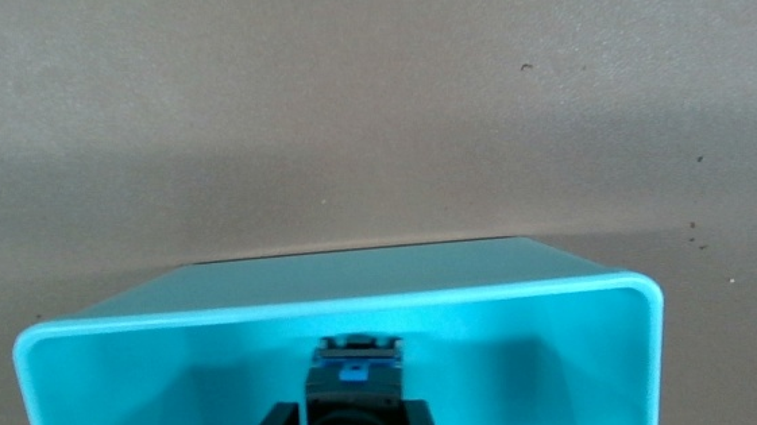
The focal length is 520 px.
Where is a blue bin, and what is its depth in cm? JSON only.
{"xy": [533, 342], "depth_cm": 19.0}
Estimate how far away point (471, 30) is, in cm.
16.8
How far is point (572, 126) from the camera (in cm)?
17.6
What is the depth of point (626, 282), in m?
0.11
